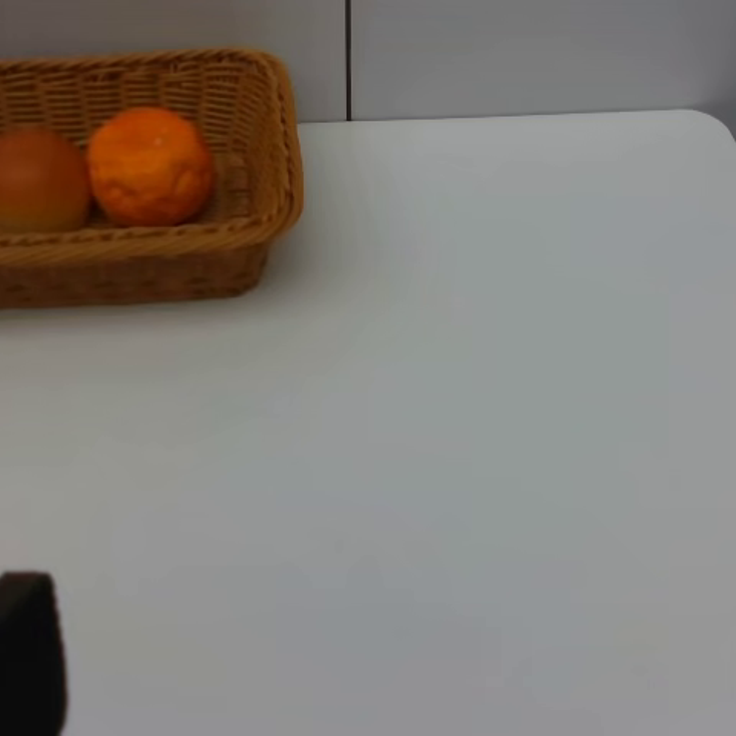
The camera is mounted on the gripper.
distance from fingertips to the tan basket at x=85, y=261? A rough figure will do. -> About 0.39 meters.
